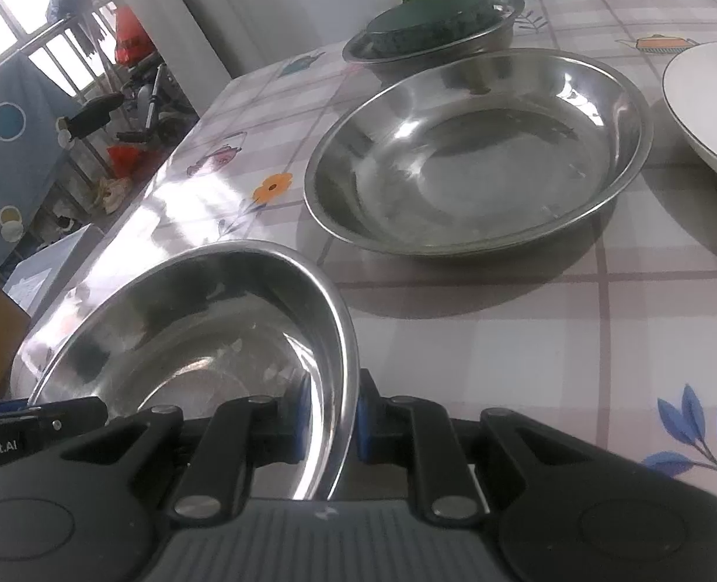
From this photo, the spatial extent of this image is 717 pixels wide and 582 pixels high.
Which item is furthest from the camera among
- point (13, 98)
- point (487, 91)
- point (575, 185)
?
point (13, 98)

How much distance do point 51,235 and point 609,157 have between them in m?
2.56

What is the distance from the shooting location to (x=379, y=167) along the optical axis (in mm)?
275

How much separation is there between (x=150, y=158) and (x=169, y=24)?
87.4cm

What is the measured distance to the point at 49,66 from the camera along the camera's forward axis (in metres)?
1.82

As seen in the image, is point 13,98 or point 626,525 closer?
point 626,525

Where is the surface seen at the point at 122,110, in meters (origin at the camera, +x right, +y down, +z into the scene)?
(-1.218, -0.945, 1.900)

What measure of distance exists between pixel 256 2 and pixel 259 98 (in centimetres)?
139.5

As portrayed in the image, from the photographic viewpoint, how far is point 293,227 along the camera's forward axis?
0.930 feet

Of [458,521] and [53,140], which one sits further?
[53,140]

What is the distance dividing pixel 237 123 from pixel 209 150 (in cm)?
5.4

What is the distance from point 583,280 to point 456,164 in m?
0.12

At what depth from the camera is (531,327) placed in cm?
17.1

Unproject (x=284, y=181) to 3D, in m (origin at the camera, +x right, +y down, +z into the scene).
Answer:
(-0.057, -0.086, 0.332)

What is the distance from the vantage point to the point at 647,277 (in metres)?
0.16

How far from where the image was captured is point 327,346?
0.513ft

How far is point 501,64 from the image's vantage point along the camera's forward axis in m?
0.26

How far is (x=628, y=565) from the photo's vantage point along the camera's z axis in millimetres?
40

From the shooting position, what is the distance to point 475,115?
0.28m

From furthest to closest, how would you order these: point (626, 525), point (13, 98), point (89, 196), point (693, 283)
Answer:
point (89, 196)
point (13, 98)
point (693, 283)
point (626, 525)

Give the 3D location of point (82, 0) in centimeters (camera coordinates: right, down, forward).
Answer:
(-151.3, -163.1, 166.1)

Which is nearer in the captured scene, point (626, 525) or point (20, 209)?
point (626, 525)

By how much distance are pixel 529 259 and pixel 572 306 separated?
34 mm
